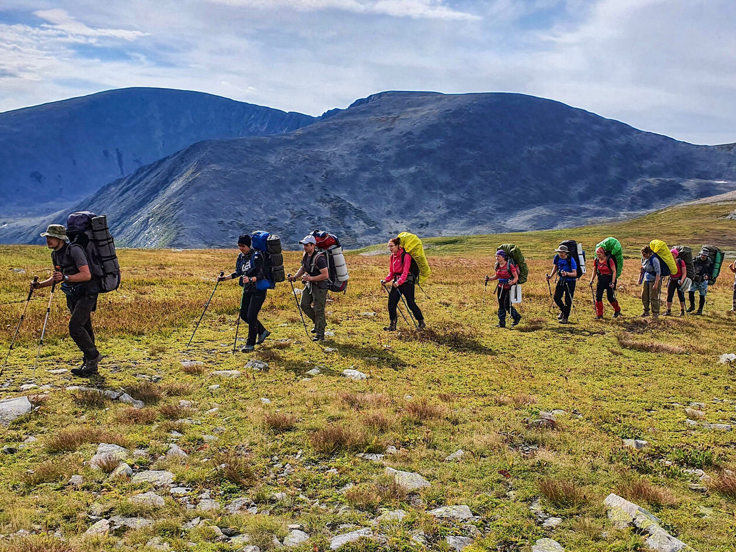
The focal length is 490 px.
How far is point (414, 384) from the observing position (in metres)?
10.9

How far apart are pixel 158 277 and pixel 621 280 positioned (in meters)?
29.9

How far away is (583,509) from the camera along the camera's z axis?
574 cm

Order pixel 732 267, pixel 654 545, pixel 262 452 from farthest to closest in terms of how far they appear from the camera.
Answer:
pixel 732 267 > pixel 262 452 > pixel 654 545

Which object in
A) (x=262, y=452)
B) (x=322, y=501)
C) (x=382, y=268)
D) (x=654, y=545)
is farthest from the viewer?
(x=382, y=268)

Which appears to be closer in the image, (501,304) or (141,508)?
(141,508)

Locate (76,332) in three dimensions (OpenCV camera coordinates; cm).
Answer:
(-587, 115, 1021)

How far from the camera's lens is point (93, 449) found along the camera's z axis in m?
7.05

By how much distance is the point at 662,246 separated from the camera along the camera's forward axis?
60.5 ft

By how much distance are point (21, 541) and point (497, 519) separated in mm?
4821

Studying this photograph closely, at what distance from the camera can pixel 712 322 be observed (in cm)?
1851

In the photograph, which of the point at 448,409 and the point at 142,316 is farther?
the point at 142,316

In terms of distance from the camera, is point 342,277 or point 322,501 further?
point 342,277

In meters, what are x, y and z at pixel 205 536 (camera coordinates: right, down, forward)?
(-1.68, 2.70, 5.16)

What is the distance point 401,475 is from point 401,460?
0.50m

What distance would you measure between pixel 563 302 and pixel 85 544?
18.5 meters

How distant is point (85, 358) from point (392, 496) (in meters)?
7.81

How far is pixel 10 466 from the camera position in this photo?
649 cm

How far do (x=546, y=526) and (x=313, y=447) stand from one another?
11.3 ft

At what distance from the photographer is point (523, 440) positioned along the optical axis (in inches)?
308

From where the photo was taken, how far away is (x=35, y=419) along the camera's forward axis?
26.2 ft

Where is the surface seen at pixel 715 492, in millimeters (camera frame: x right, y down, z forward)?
(4556, 2844, 6187)

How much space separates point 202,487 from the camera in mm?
6250
